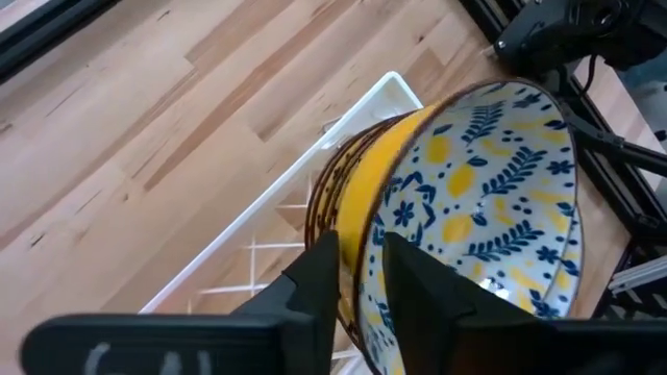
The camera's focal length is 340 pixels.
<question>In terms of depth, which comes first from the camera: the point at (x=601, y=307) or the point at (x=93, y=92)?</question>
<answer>The point at (x=93, y=92) is in front.</answer>
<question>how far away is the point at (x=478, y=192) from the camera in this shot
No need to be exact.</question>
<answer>The depth is 17 cm.</answer>
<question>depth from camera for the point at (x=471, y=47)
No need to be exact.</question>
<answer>The depth is 46 cm.</answer>
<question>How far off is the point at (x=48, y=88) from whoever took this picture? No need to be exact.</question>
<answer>Somewhere near 28 cm.</answer>
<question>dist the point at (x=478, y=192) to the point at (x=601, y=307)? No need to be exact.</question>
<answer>Roughly 55 cm in a straight line.</answer>
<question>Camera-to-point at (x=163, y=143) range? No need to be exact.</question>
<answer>The depth is 32 cm.</answer>
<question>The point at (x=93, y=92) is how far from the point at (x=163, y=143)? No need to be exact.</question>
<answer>It comes to 7 cm.</answer>
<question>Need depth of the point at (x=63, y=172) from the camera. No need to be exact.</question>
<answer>About 29 cm from the camera.</answer>
